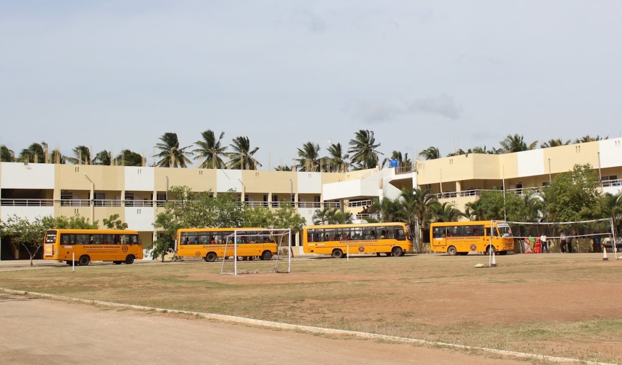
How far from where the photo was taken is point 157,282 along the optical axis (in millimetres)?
26969

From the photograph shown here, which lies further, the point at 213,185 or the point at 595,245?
the point at 213,185

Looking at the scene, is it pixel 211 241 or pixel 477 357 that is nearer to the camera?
pixel 477 357

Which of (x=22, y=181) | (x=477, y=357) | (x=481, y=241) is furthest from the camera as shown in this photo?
(x=22, y=181)

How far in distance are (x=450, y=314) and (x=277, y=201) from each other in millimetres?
57883

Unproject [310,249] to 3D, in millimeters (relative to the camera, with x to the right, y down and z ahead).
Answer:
(-58, 5356, 54094)

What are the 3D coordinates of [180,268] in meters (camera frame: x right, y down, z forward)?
(-7.42, 4.92, 38.53)

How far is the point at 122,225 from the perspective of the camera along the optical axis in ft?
189

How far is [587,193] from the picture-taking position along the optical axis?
4981cm

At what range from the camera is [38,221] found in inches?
2135

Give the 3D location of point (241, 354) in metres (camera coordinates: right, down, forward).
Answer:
(-1.03, 2.55, 10.03)

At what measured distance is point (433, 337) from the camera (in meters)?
11.5

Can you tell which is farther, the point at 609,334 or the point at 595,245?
the point at 595,245

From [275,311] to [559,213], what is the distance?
4029cm

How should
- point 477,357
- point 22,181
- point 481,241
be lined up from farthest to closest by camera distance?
point 22,181, point 481,241, point 477,357

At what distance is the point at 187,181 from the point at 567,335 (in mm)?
57917

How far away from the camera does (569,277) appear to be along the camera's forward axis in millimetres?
24625

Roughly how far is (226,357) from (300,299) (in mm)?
8816

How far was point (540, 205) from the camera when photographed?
175ft

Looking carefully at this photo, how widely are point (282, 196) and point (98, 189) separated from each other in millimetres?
19357

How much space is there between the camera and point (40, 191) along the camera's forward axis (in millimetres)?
63281

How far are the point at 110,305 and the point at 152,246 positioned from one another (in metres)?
39.4

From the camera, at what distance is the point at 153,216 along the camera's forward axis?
63938mm
